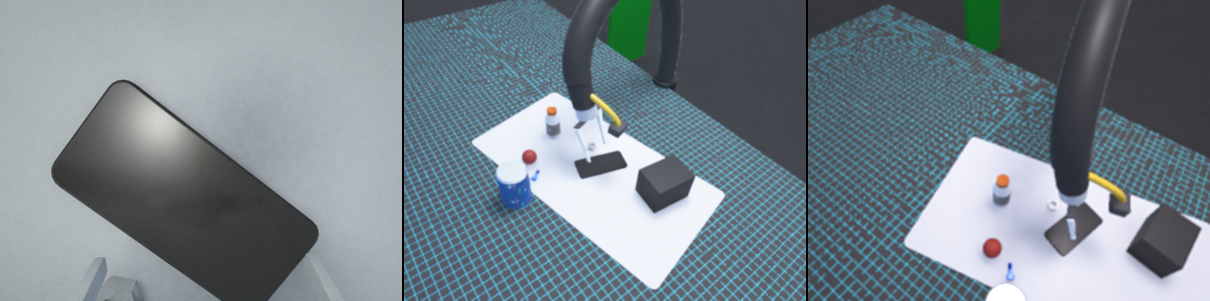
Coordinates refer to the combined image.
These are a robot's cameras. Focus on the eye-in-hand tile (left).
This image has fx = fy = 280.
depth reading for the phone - 15.3 cm
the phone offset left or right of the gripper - left by 1.2 cm
